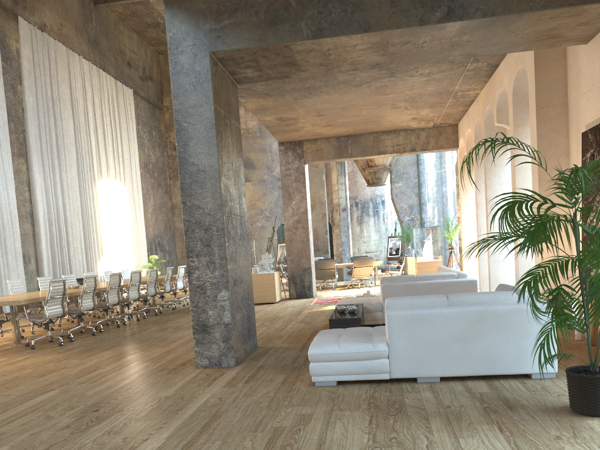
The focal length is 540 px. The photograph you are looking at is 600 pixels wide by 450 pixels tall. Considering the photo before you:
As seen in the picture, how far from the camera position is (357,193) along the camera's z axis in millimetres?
26541

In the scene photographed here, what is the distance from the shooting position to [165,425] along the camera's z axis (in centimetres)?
371

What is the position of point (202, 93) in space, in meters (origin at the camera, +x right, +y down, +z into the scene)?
(-1.00, -1.34, 5.74)

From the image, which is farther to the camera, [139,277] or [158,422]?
[139,277]

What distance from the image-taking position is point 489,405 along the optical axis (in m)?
3.65

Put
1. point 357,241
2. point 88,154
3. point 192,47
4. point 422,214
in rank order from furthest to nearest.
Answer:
1. point 357,241
2. point 422,214
3. point 88,154
4. point 192,47

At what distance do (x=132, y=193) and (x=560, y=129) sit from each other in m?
19.2

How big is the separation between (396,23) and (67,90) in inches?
643

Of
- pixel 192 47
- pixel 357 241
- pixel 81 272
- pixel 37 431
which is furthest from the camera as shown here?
pixel 357 241

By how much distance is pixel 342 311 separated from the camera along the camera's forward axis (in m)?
6.72

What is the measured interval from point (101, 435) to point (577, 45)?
657cm

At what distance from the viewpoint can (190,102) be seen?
575 cm

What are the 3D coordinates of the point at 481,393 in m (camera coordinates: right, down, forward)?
(1.39, 1.28, 3.97)

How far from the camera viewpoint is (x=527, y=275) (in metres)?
3.33

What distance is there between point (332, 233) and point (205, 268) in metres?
21.5

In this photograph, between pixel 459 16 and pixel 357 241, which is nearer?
pixel 459 16

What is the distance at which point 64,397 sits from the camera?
15.5ft

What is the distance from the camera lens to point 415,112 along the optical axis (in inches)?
448

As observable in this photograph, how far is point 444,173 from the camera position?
27.6 m

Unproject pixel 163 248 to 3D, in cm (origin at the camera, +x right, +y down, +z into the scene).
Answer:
(-666, 115, 2632)

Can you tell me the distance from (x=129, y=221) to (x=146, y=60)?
8715 millimetres

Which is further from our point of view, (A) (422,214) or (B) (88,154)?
(A) (422,214)

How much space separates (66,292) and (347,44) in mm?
6150
